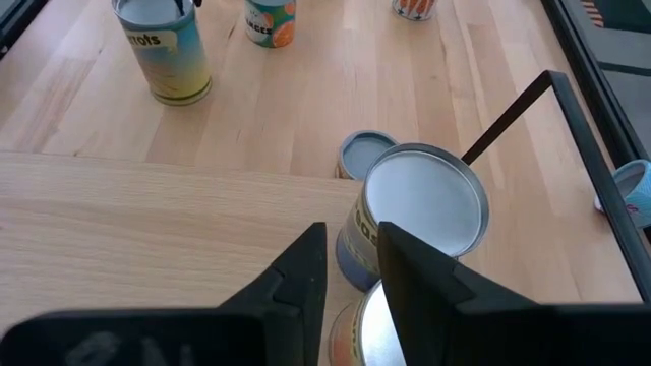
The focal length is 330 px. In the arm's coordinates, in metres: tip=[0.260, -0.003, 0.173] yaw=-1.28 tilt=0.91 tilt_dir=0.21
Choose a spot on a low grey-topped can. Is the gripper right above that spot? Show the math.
Low grey-topped can: at (363, 156)
Spot straight below the gripper: (311, 322)
Gap right in the image ≈ 0.045 m
Gap up in the image ≈ 0.148 m
Image right, in the arm's axes = (cos(yaw), sin(yaw)) = (cos(-1.28), sin(-1.28)) = (0.287, -0.958)
Image up, in the arm's axes = (-sin(yaw), cos(yaw)) = (0.958, 0.287)
Move = gap right × image right + gap up × image up = 0.045 × (0.287, -0.958) + 0.148 × (0.958, 0.287) = (0.155, -0.001) m
Goal = tip + move = (0.260, -0.003) + (0.155, -0.001) = (0.415, -0.004) m
Distance to move = √(0.155² + (-0.001)²) = 0.155 m
Lined up (within 0.02 m)? 0.155 ≥ 0.02, so no
